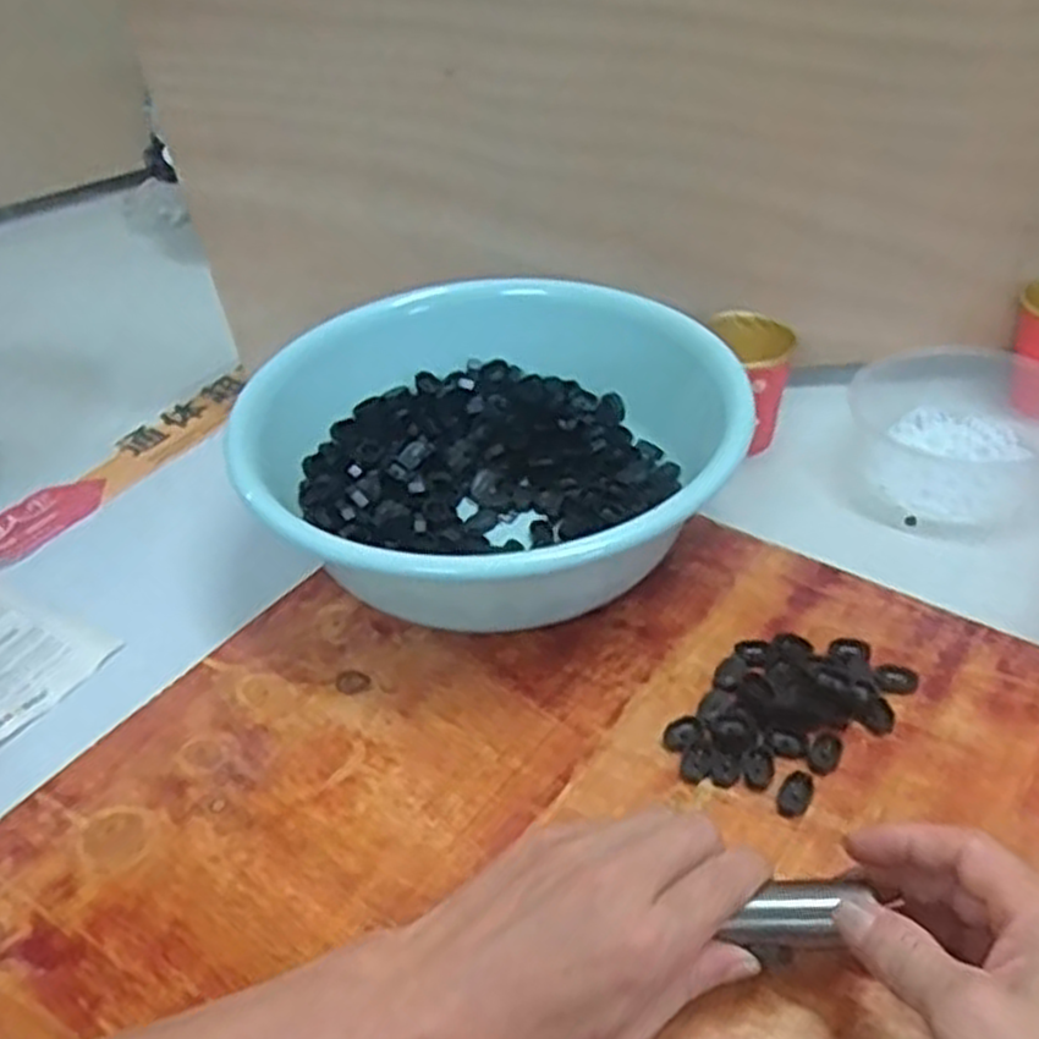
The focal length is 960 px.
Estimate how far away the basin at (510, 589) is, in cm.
59.7
